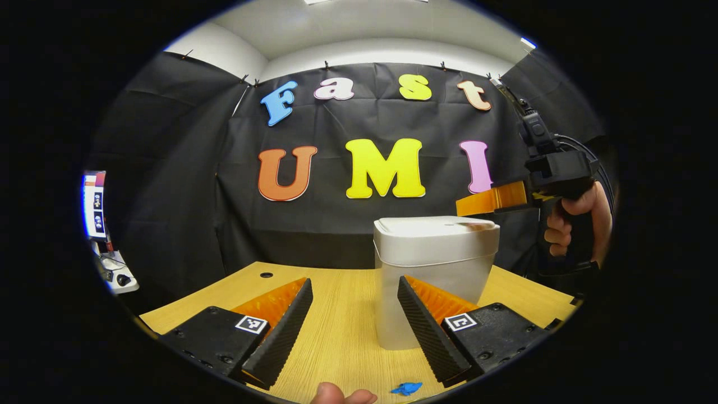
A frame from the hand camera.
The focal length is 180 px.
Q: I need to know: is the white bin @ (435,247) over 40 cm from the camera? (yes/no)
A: No.
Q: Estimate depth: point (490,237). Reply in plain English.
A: About 20 cm from the camera.
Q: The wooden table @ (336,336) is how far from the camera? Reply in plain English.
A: The camera is 29 cm from the wooden table @ (336,336).
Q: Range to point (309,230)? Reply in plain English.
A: That's 72 cm.
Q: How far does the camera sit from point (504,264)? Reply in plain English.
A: Close to 61 cm.
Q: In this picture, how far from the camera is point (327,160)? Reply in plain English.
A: 77 cm.
